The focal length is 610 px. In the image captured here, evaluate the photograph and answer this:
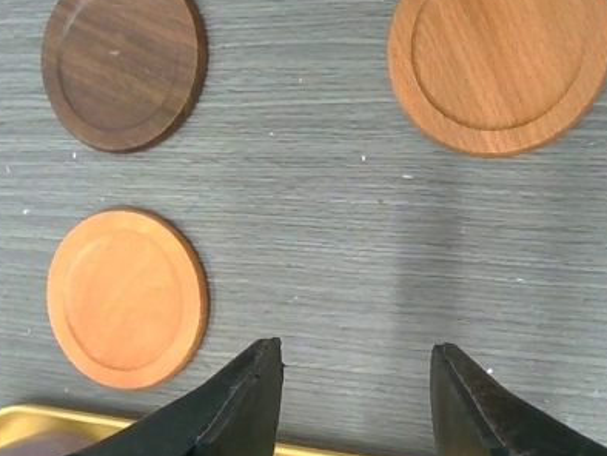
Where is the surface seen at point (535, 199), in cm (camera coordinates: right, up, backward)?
(9.5, 1.2, -24.3)

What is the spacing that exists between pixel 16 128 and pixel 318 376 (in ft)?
0.675

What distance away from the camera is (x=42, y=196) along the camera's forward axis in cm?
33.0

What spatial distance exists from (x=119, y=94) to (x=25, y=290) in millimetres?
117

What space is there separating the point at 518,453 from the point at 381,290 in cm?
19.2

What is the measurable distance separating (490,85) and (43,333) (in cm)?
25.6

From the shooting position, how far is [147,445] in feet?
0.268

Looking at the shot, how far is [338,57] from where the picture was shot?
0.898ft

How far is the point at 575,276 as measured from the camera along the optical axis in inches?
9.31

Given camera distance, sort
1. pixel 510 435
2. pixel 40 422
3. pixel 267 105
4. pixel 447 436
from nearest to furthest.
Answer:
pixel 510 435 → pixel 447 436 → pixel 267 105 → pixel 40 422

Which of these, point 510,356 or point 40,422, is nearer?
point 510,356

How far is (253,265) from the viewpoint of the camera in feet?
0.942

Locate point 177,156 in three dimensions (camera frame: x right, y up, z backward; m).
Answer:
(-0.059, 0.034, -0.302)

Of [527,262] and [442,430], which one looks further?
[527,262]

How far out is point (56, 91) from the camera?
1.044ft

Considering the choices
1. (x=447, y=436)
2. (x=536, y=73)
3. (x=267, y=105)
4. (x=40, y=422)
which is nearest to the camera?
(x=447, y=436)

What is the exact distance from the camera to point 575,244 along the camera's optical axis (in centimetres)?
23.7

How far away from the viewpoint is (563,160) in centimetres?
23.9

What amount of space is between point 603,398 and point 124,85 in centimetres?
25.9

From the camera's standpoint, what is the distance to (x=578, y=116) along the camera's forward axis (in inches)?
9.12

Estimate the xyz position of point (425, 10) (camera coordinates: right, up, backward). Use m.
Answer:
(0.051, 0.090, -0.254)

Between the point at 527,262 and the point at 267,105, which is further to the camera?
the point at 267,105

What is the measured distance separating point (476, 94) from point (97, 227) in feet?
0.626
